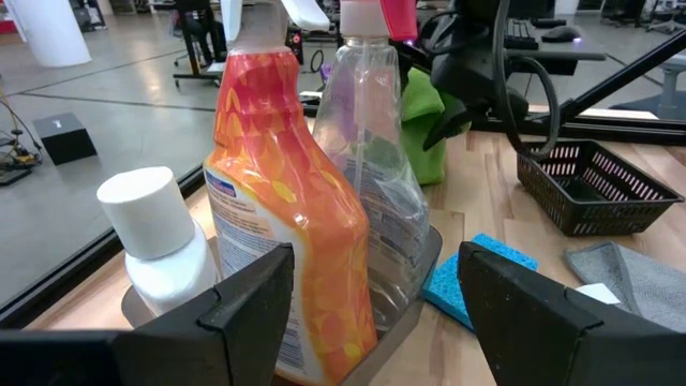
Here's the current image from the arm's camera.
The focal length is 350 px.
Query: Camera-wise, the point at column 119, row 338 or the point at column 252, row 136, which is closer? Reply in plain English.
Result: the point at column 119, row 338
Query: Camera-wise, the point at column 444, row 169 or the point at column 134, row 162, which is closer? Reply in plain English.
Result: the point at column 444, row 169
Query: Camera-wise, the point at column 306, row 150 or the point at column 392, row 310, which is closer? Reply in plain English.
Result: the point at column 306, row 150
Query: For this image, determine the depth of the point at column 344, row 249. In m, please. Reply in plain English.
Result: 0.190 m or so.
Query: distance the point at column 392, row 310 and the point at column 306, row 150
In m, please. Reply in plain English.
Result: Close to 0.136 m.
